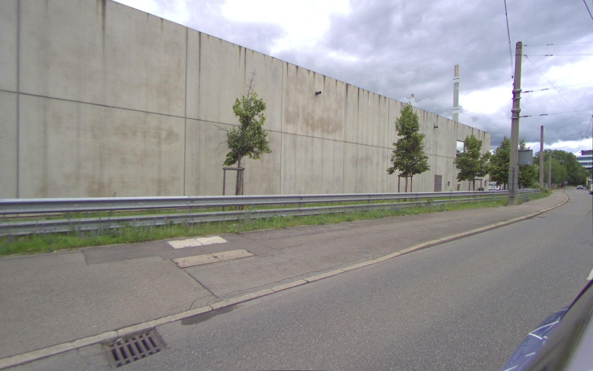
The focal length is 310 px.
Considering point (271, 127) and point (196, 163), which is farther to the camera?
point (271, 127)

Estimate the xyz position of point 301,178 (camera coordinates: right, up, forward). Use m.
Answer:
(0.49, 0.18, 17.24)

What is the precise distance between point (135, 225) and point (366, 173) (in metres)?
16.6

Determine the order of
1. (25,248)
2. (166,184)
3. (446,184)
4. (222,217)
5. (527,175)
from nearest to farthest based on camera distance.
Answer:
(25,248)
(222,217)
(166,184)
(446,184)
(527,175)

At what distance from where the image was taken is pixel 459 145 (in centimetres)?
3157

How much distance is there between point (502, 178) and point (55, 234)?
38.0 metres

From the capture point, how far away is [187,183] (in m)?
13.0

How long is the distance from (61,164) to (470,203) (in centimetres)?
2067

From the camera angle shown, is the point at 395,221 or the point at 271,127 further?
the point at 271,127

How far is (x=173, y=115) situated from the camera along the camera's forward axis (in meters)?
12.5

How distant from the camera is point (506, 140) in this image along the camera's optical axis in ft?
108

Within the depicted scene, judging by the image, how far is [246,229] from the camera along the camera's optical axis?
8.43 m

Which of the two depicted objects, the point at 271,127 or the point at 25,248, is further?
the point at 271,127

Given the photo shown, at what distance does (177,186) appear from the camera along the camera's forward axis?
41.6 feet

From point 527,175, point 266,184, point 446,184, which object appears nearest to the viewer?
point 266,184

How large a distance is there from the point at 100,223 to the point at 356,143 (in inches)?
642

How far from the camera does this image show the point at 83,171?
34.5 ft

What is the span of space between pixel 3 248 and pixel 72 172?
5.55 m

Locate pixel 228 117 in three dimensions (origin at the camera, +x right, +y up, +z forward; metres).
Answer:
(-2.97, 2.88, 14.15)

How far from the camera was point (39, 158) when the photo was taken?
9773 millimetres

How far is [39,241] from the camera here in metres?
5.96

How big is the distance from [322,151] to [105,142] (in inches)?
443

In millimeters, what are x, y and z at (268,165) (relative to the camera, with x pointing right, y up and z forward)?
(-1229, 824, 15736)
